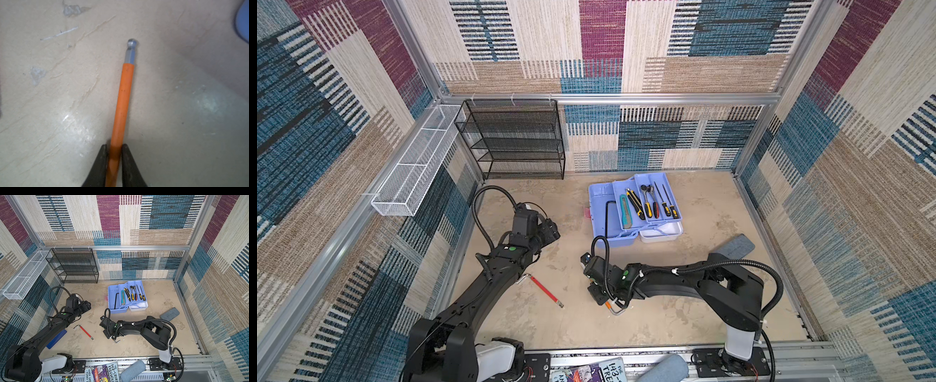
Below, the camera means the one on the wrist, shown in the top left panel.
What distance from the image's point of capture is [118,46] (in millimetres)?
100

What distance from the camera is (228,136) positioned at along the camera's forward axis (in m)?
0.103

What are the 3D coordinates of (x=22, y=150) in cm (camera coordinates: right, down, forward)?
(-10.1, 5.3, 9.5)

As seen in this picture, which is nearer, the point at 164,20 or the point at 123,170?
the point at 123,170

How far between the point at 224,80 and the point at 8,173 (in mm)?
221

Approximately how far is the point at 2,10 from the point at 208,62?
0.210 m

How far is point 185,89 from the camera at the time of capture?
4.01 inches

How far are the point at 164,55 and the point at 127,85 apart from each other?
45 millimetres

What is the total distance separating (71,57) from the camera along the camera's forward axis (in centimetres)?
9.9

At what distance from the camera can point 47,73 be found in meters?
0.097

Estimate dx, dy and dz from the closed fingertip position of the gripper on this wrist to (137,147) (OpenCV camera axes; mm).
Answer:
(22, -3, 4)

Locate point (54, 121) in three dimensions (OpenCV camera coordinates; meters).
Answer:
(-0.068, 0.026, 0.097)

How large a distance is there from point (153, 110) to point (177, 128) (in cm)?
2.6

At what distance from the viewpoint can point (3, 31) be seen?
0.096 metres

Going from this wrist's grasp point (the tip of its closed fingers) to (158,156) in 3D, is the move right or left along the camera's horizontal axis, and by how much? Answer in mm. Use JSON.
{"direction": "right", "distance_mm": 40}

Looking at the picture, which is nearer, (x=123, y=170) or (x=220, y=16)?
(x=123, y=170)

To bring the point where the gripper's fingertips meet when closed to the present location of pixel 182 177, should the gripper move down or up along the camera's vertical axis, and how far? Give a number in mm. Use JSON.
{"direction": "down", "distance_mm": 20}

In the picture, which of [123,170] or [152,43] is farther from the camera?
[152,43]

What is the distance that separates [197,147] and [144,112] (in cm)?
5.4

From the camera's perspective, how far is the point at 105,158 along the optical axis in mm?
78

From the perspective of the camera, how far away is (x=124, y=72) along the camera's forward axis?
9.1 cm

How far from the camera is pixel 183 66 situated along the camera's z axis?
0.335 ft

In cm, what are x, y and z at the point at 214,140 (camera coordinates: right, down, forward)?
(7.9, 3.9, 10.2)

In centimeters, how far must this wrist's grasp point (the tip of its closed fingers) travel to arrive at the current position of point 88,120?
3.5

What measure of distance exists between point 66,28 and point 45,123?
9.1cm
